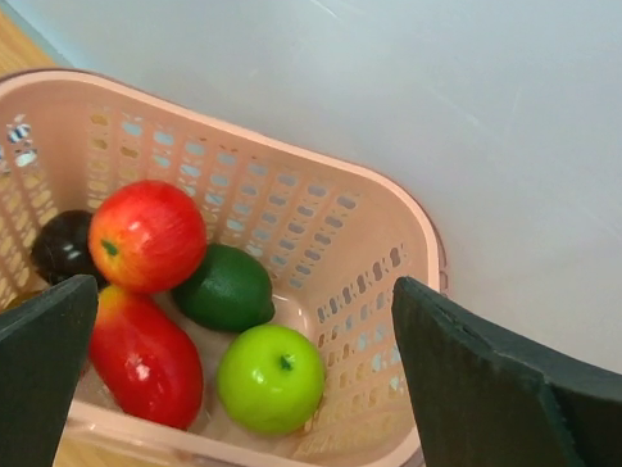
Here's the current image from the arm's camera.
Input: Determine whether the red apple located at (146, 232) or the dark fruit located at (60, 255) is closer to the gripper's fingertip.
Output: the red apple
